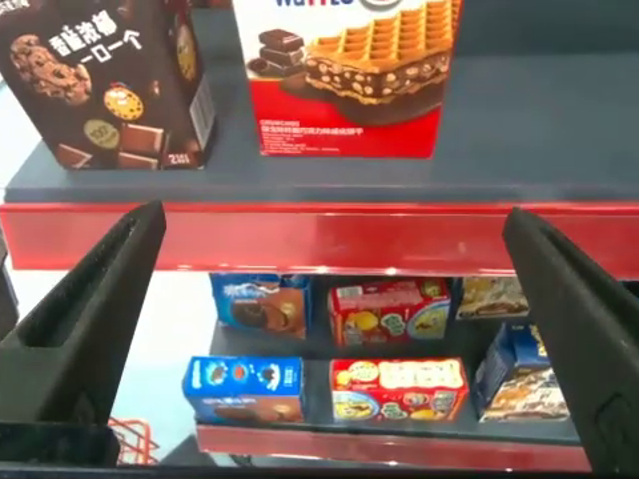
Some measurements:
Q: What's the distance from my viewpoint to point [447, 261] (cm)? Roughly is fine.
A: 22cm.
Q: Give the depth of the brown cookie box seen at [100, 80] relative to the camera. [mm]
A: 196mm.
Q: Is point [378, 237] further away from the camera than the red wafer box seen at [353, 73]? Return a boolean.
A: True
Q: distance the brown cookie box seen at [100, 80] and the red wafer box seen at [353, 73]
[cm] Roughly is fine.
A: 12cm.
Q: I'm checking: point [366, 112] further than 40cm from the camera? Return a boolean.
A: False
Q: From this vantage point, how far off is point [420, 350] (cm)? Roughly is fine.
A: 54cm.
